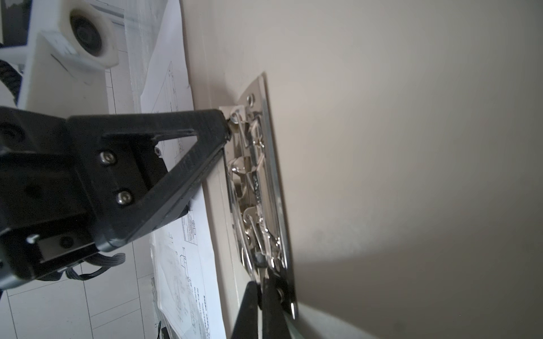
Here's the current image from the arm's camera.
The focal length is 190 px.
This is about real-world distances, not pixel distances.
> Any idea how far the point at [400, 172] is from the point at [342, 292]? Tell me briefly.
Close to 4.3 centimeters.
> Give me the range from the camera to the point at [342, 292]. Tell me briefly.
Maybe 6.6 centimeters.
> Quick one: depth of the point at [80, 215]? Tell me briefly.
The point at [80, 215] sits about 10.5 centimeters away.
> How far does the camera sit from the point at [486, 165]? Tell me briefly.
Somewhere near 3.7 centimeters.
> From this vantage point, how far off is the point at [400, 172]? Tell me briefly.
Close to 4.7 centimeters.
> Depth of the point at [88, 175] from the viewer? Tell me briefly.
Looks like 10.1 centimeters.
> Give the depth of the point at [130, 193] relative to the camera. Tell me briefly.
About 11.2 centimeters.
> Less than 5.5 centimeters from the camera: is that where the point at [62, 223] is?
no
